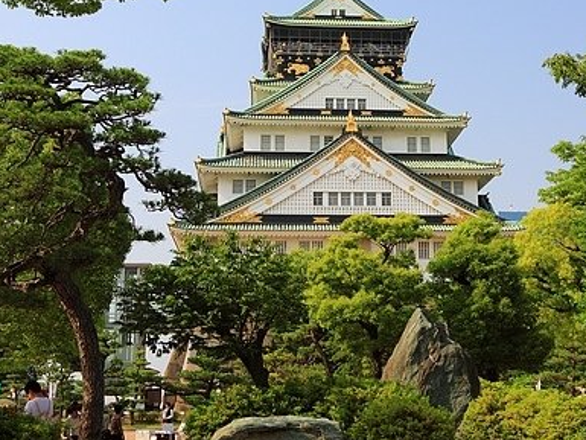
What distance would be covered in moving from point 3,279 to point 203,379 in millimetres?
9700

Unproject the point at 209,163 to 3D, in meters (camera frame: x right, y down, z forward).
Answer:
(-4.22, -2.89, 45.24)

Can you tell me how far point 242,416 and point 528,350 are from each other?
11.0 metres

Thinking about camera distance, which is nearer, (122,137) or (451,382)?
(122,137)

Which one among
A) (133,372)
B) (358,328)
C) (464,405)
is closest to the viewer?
(464,405)

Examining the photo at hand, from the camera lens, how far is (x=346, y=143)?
41.5 m

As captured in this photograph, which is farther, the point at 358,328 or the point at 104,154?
the point at 358,328

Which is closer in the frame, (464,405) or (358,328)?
(464,405)

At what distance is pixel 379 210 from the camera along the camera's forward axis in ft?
136

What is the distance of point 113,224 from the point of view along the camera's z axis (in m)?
16.3

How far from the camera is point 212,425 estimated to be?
1709 centimetres

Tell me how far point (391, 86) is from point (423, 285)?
23719mm

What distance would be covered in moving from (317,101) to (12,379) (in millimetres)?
20110

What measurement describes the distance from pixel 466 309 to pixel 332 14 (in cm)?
3253

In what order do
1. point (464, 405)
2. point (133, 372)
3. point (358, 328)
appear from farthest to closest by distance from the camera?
1. point (133, 372)
2. point (358, 328)
3. point (464, 405)

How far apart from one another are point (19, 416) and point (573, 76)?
8.24m

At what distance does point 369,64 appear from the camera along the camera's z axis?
4915cm

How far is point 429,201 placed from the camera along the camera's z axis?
1648 inches

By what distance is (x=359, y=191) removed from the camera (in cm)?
4175

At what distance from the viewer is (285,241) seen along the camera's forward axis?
41091 millimetres

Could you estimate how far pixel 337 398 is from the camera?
643 inches

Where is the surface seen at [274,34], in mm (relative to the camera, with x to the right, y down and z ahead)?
(-1089, -11120, 52486)

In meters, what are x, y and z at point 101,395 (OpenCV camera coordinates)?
(-3.39, 3.09, 16.34)
